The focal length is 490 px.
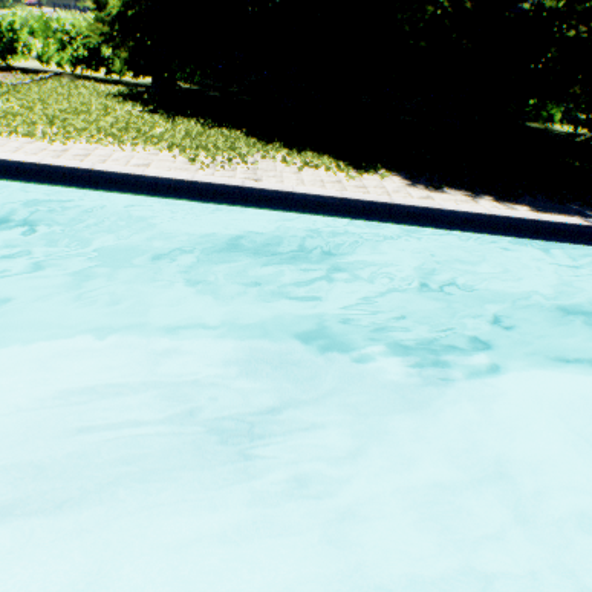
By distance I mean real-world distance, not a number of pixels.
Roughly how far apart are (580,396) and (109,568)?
7400mm

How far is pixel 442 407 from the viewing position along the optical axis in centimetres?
793

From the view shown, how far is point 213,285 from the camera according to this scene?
8811mm

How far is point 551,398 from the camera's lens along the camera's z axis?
845 cm

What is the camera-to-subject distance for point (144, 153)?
28.8 feet

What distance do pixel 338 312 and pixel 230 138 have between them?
15.4 ft

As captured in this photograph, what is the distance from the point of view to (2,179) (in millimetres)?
7495

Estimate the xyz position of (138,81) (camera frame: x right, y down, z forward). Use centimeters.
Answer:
(-581, -787, 1677)

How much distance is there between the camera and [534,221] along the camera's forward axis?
8594 mm

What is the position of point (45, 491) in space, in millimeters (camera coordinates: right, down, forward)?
(-2998, 2299, 5725)

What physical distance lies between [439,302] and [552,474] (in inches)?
129

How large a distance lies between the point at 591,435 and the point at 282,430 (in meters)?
4.51

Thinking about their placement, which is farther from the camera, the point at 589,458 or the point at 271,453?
the point at 589,458

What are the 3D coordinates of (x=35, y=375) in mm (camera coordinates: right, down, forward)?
(-4072, 1220, 7344)

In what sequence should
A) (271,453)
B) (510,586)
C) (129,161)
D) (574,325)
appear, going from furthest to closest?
(574,325) → (129,161) → (271,453) → (510,586)

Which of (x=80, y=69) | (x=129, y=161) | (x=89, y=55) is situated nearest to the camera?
(x=129, y=161)

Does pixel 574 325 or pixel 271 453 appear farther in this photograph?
pixel 574 325

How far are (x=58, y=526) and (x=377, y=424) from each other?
14.2 ft

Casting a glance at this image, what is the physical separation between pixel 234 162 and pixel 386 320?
4.13 meters

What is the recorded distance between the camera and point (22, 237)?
317 inches

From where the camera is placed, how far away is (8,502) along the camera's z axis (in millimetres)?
5538

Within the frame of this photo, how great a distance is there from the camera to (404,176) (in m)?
9.98
